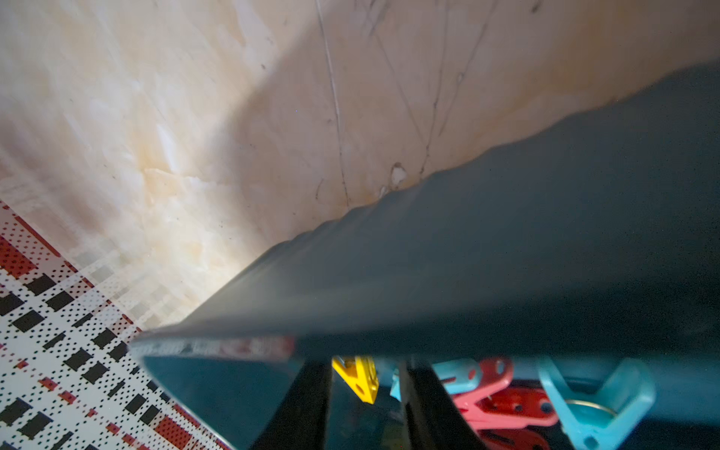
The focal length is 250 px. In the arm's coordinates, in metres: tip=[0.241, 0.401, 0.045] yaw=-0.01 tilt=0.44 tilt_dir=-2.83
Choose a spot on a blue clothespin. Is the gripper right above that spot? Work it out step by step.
Blue clothespin: pixel (598, 417)
Where the gripper would land: (393, 292)
Gap right in the picture ≈ 0.086 m
Gap up in the picture ≈ -0.016 m
Picture right, in the arm's axes = (cos(yaw), sin(yaw)) = (cos(-0.01), sin(-0.01)) = (1.000, -0.010)
Picture up, in the arm's axes = (-sin(yaw), cos(yaw)) = (0.010, 1.000)
Move = gap right × picture right + gap up × picture up = 0.086 × (1.000, -0.010) + (-0.016) × (0.010, 1.000) = (0.086, -0.017) m
New position = tip + move = (0.241, 0.401) + (0.086, -0.017) = (0.327, 0.384) m
Distance to move = √(0.086² + (-0.017)²) = 0.088 m
Lined up (within 0.02 m)? 0.088 ≥ 0.02, so no
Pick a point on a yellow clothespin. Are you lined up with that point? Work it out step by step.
Yellow clothespin: pixel (356, 369)
Where the gripper would land: (393, 292)
Gap right in the picture ≈ -0.014 m
Gap up in the picture ≈ -0.057 m
Picture right, in the arm's axes = (cos(yaw), sin(yaw)) = (cos(-0.01), sin(-0.01)) = (1.000, -0.010)
Picture up, in the arm's axes = (-sin(yaw), cos(yaw)) = (0.010, 1.000)
Move = gap right × picture right + gap up × picture up = -0.014 × (1.000, -0.010) + (-0.057) × (0.010, 1.000) = (-0.015, -0.057) m
New position = tip + move = (0.241, 0.401) + (-0.015, -0.057) = (0.226, 0.344) m
Distance to move = √((-0.015)² + (-0.057)²) = 0.059 m
Lined up (within 0.02 m)? 0.059 ≥ 0.02, so no
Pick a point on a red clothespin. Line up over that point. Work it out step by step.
Red clothespin: pixel (496, 407)
Where the gripper would land: (393, 292)
Gap right in the picture ≈ 0.056 m
Gap up in the picture ≈ -0.039 m
Picture right, in the arm's axes = (cos(yaw), sin(yaw)) = (cos(-0.01), sin(-0.01)) = (1.000, -0.010)
Picture up, in the arm's axes = (-sin(yaw), cos(yaw)) = (0.010, 1.000)
Move = gap right × picture right + gap up × picture up = 0.056 × (1.000, -0.010) + (-0.039) × (0.010, 1.000) = (0.056, -0.040) m
New position = tip + move = (0.241, 0.401) + (0.056, -0.040) = (0.297, 0.361) m
Distance to move = √(0.056² + (-0.040)²) = 0.069 m
Lined up before the move (within 0.02 m)? 0.069 ≥ 0.02, so no
